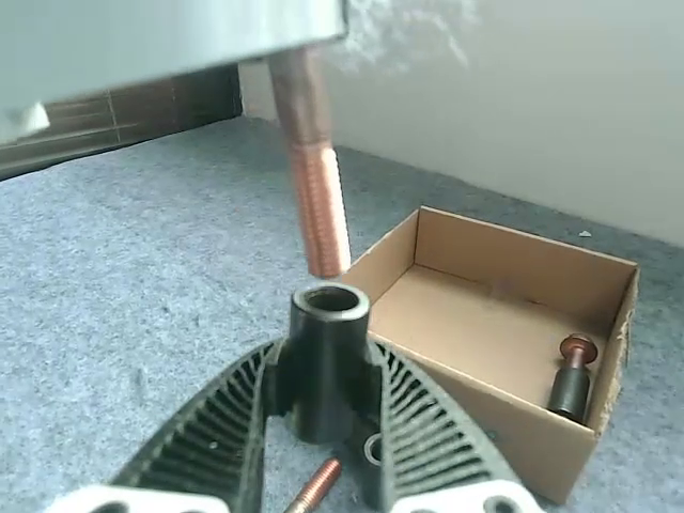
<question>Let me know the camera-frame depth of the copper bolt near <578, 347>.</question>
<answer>29 centimeters</answer>
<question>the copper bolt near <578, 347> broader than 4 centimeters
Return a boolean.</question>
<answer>False</answer>
